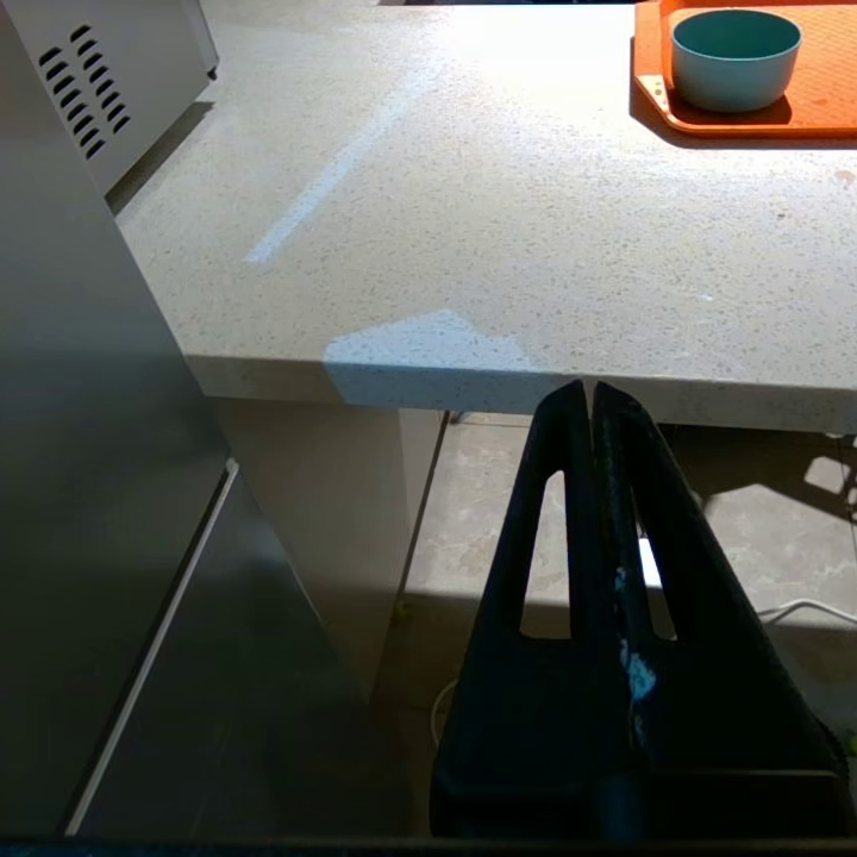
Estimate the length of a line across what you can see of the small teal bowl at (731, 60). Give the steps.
Actual size ≈ 10.0 cm
Edge pixels: (671, 60), (795, 60)
Apparent size = 795 − 671 = 124 px
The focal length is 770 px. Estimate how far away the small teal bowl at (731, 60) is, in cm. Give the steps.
Distance = focal length × actual size / apparent size = 770 × 10.0 / 124 = 62.1 cm
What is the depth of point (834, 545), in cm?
130.3
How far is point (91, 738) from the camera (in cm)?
35.0
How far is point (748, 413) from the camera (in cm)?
47.1
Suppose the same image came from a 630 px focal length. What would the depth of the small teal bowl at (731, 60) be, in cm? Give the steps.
Distance = focal length × actual size / apparent size = 630 × 10.0 / 124 = 50.8 cm
